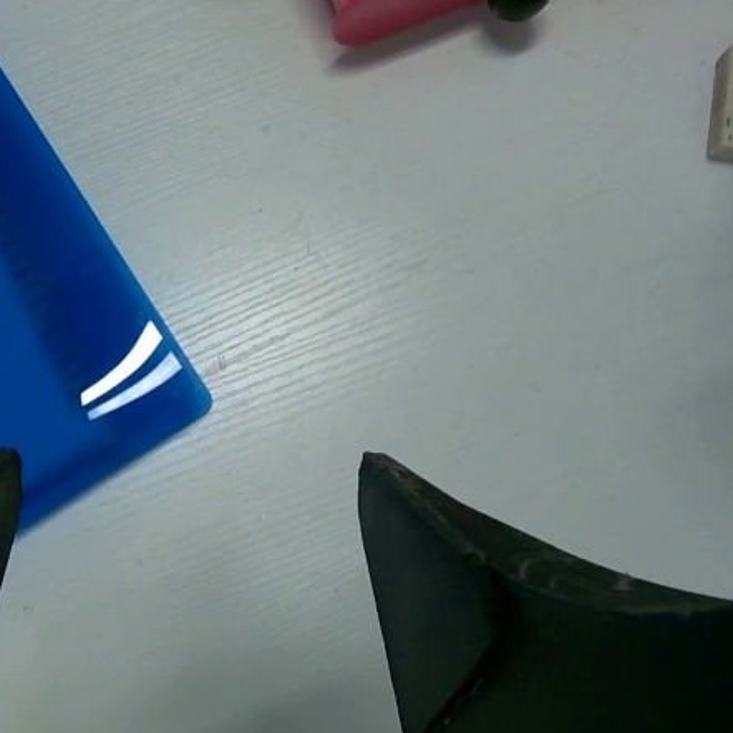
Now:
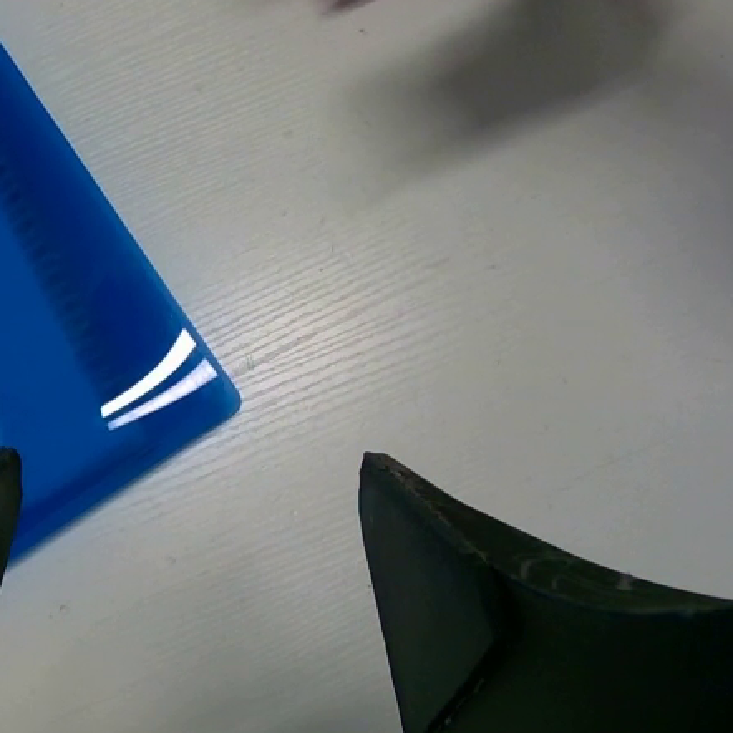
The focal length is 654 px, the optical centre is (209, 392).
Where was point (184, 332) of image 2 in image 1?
[151, 327]
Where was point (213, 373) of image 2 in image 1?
[178, 370]
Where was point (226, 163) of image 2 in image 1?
[202, 157]
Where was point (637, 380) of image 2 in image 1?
[607, 388]
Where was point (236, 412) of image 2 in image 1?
[207, 412]
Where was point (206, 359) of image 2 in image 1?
[173, 355]
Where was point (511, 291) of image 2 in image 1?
[486, 295]
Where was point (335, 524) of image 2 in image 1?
[305, 528]
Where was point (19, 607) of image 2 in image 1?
out of view
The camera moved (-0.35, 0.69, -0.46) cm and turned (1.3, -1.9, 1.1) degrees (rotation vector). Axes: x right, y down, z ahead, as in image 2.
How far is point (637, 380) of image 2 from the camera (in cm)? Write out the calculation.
Match in image 1: (607, 388)
Lens distortion: small
Corrected for the turn = (607, 388) rotated by (-1.3, 1.9, -1.1) degrees = (637, 395)
Disparity in y = 395 - 380 = 15 px
Pixels from centre = 395 - 392 = 3 px
Depth = (focal length * move down - pixels from centre * move ahead) / disparity = (654 * 0.69 - 3 * (-0.46)) / 15 = (451.26 - (-1.38)) / 15 = 452.64 / 15 = 30.2 cm
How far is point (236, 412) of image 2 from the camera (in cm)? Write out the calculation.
Match in image 1: (207, 412)
Lens distortion: small
Corrected for the turn = (207, 412) rotated by (-1.3, 1.9, -1.1) degrees = (229, 427)
Disparity in y = 427 - 412 = 15 px
Pixels from centre = 427 - 392 = 35 px
Depth = (focal length * move down - pixels from centre * move ahead) / disparity = (654 * 0.69 - 35 * (-0.46)) / 15 = (451.26 - (-16.1)) / 15 = 467.36 / 15 = 31.2 cm
